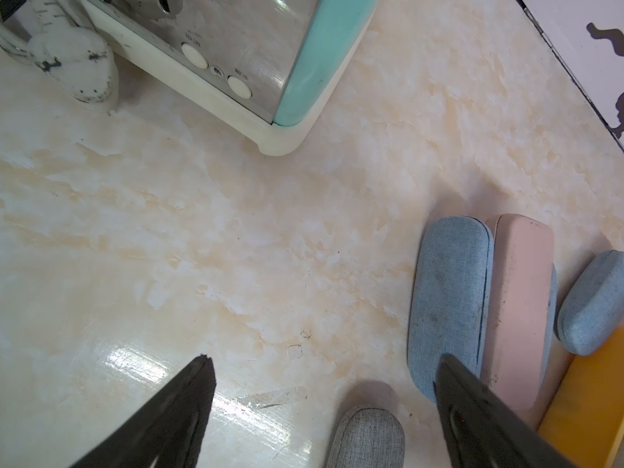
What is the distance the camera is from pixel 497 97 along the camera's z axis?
0.303 m

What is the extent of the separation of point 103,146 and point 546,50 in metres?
0.510

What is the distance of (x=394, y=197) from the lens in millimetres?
256

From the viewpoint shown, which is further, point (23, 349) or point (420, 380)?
point (420, 380)

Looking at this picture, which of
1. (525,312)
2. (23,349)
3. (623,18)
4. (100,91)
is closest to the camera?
(100,91)

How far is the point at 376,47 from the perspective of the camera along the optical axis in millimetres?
252

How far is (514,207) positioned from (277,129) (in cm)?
30.0

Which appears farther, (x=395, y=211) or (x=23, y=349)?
(x=395, y=211)

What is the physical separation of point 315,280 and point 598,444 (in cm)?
34.4

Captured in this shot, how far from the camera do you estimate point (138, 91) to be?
0.191 meters

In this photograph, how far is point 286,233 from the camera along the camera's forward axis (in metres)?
0.224

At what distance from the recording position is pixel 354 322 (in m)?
0.243

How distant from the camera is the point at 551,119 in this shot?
33.4 centimetres

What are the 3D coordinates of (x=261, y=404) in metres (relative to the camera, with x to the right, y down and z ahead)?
(-0.041, 0.129, 0.217)

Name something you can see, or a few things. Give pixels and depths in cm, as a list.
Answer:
- mint toaster (227, 61): 14.1 cm

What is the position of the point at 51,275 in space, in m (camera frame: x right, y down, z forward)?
(-0.171, 0.026, 0.177)

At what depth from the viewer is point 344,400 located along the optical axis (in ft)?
0.786

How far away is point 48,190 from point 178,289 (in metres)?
0.101
